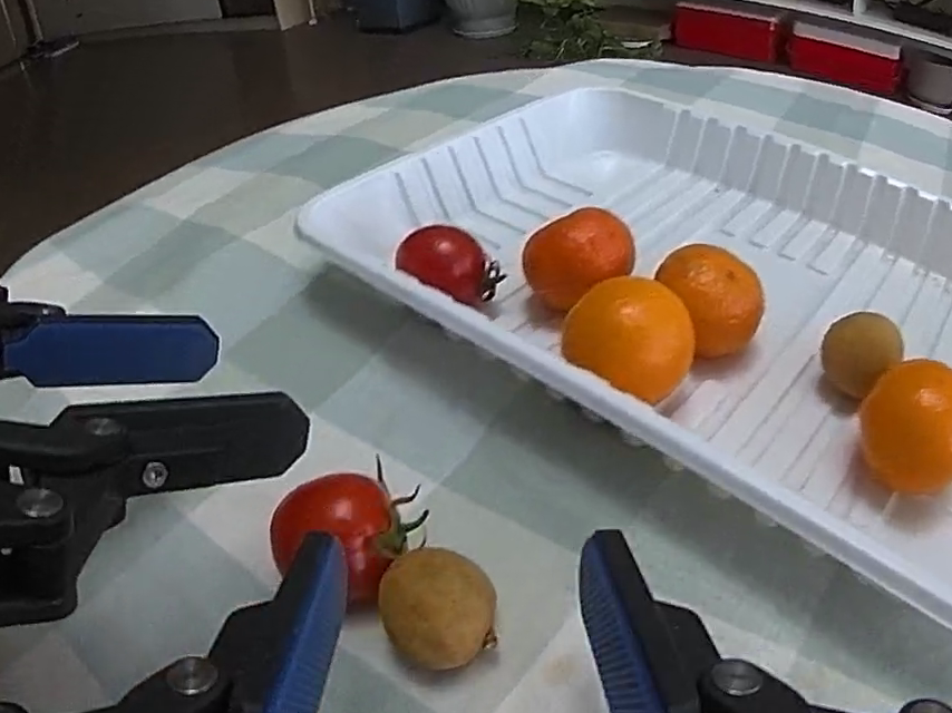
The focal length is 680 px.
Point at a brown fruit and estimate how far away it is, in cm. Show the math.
Location: (435, 601)
Endpoints: (378, 608), (495, 608)
Apparent size = 495 - 378 = 117 px
Physical size ≈ 2.6 cm
Distance from the camera = focal length · physical size / apparent size = 680 · 2.6 / 117 = 15.1 cm
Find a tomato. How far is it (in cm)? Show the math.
Location: (447, 259)
Endpoints: (405, 237), (497, 284)
Apparent size = √((497 - 405)² + (284 - 237)²) = 103 px
Physical size ≈ 3.6 cm
Distance from the camera = focal length · physical size / apparent size = 680 · 3.6 / 103 = 23.8 cm
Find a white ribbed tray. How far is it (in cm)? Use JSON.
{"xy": [837, 238], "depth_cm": 26.2}
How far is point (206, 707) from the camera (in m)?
0.071
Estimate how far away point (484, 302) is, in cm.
24.9
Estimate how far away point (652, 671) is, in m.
0.083
